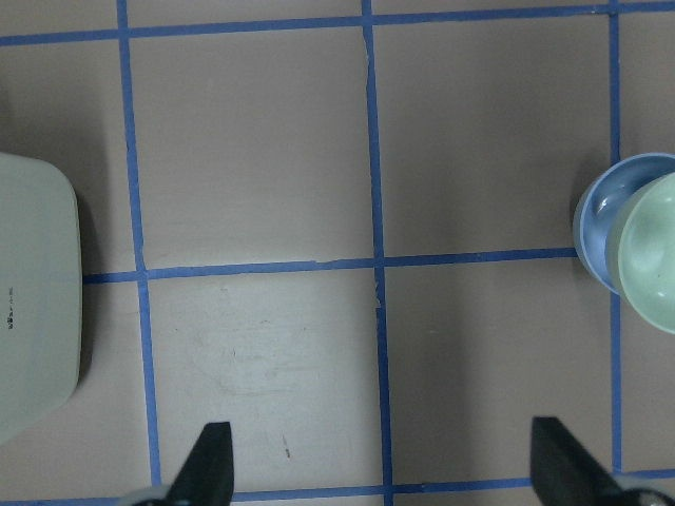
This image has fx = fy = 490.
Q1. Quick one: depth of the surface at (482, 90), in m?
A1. 0.488 m

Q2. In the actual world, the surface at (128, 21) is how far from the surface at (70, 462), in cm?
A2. 45.6 cm

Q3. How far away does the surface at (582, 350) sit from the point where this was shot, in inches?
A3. 19.9 in

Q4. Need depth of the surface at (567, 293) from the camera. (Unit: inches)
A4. 19.8 in

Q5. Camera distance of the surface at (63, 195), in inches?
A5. 18.1 in

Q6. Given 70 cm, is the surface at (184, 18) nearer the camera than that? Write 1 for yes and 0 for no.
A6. 1

